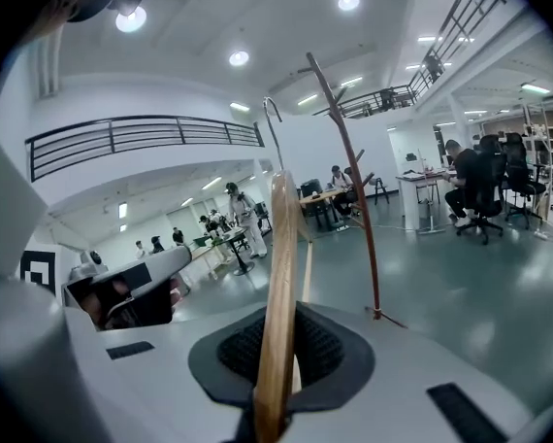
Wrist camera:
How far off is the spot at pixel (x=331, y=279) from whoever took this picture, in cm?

Somewhere near 167.9 cm.

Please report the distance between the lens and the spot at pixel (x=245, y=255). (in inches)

Roughly 144.1 in.

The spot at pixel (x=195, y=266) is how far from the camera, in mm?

About 4257 mm from the camera.

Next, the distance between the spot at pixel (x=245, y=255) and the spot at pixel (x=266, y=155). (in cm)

Around 387.0 cm.

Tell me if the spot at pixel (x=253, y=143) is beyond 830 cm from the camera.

No.

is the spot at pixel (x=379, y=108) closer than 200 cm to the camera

No.

